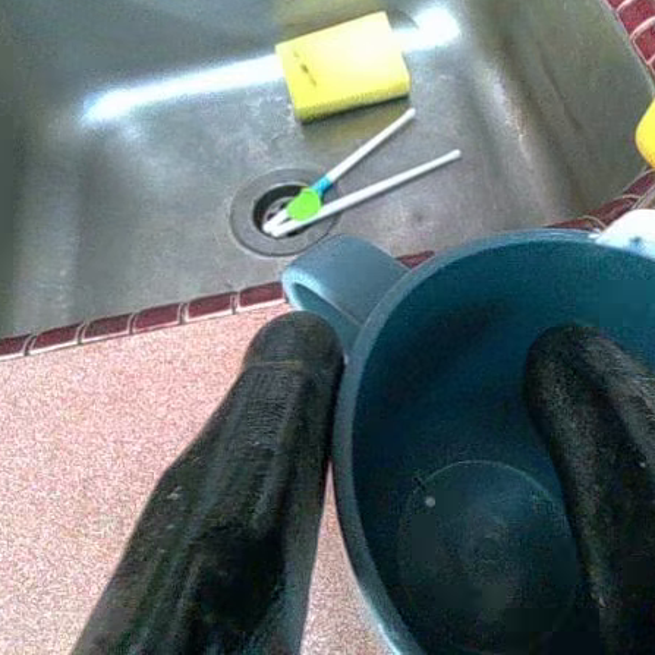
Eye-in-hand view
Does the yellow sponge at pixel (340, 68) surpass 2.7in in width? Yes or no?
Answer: yes
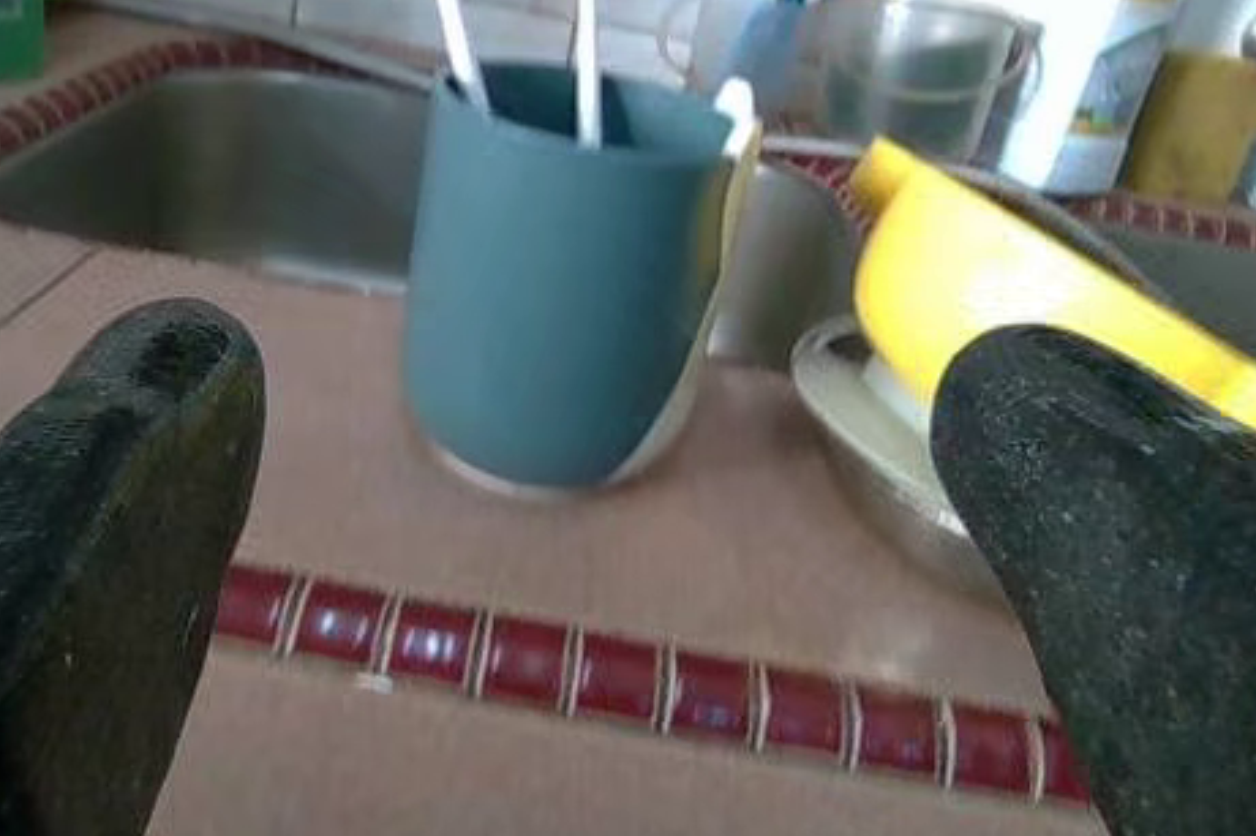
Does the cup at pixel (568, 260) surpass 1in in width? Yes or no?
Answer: yes
